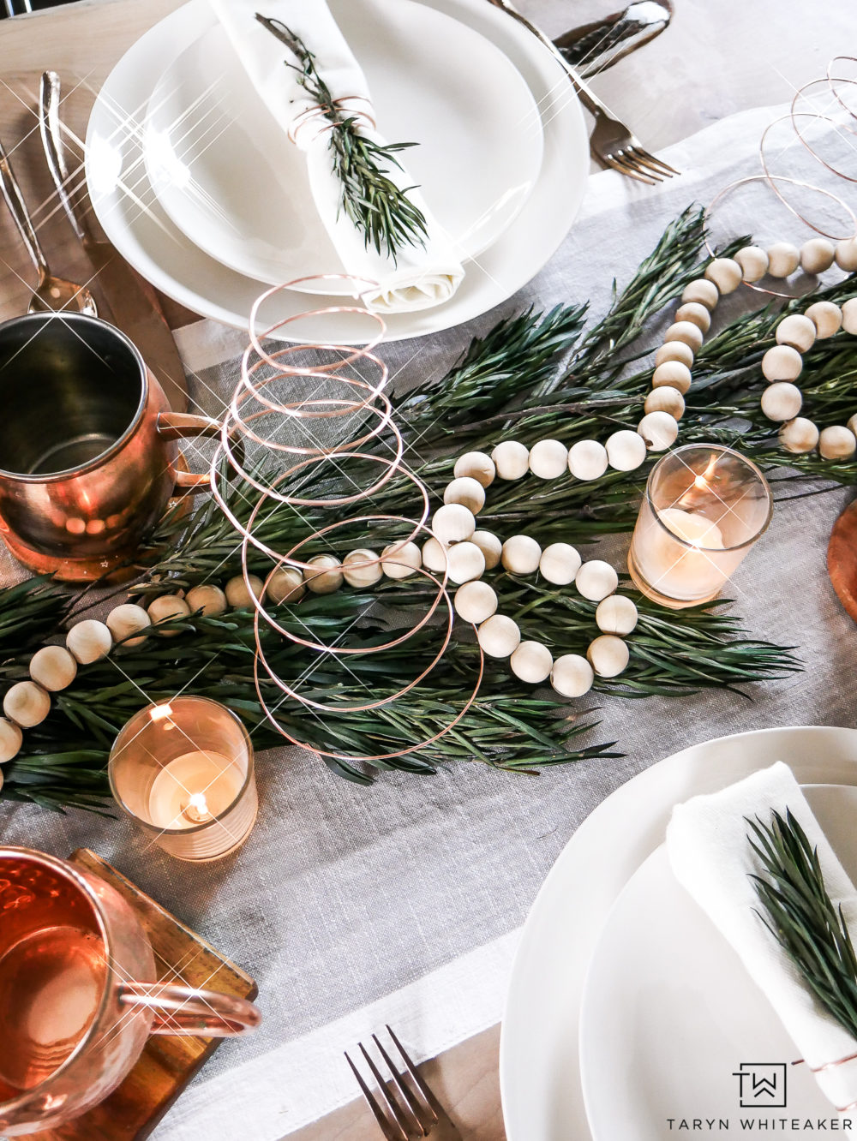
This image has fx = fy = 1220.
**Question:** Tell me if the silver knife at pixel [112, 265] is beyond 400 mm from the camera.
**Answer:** Yes

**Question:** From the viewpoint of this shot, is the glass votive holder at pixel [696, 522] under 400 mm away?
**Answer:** No

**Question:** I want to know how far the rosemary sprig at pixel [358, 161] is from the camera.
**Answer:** 618 mm

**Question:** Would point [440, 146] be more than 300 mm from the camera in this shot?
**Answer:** Yes

